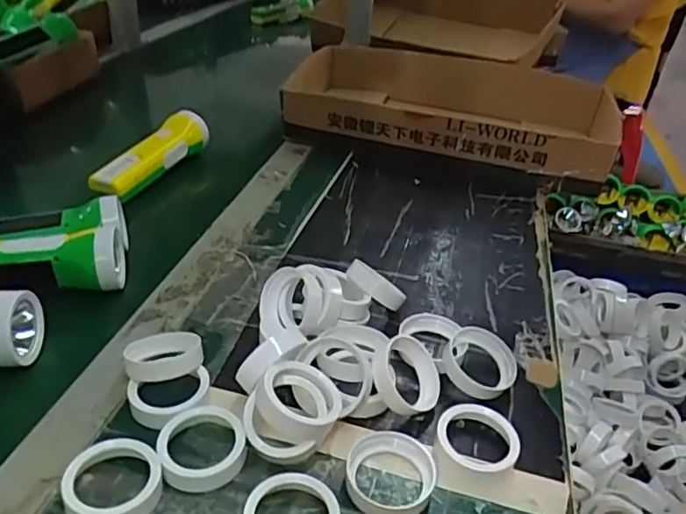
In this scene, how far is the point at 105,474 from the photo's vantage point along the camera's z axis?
0.361 metres

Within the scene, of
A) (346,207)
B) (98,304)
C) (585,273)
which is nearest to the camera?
(98,304)

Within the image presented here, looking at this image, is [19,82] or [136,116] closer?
[19,82]

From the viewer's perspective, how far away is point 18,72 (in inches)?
30.84

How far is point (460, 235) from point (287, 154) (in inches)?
10.35

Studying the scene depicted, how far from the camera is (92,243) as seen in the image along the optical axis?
485mm

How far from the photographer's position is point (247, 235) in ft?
1.938

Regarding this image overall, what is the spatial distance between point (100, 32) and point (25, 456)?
87.8 cm

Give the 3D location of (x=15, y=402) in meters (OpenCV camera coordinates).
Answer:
(-0.248, 0.110, 0.453)

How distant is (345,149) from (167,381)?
0.452 m

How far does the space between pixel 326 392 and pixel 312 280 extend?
9.2 centimetres

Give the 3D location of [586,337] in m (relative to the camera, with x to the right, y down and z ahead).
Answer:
(0.316, 0.104, 0.776)

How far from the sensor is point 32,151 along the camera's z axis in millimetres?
838

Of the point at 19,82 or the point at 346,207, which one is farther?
the point at 19,82

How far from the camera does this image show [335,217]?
2.096 ft

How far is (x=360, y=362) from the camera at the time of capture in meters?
0.408

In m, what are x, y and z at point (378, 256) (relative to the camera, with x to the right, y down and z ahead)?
(0.035, 0.000, 0.584)

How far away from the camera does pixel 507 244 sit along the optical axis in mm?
623

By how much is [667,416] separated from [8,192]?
90.6cm

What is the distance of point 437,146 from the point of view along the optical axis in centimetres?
74.5

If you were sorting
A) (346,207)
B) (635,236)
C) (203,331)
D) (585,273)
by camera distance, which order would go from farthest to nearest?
(635,236) > (585,273) > (346,207) > (203,331)

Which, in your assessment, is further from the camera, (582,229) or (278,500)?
(582,229)

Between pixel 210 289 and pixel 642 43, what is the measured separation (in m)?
2.213
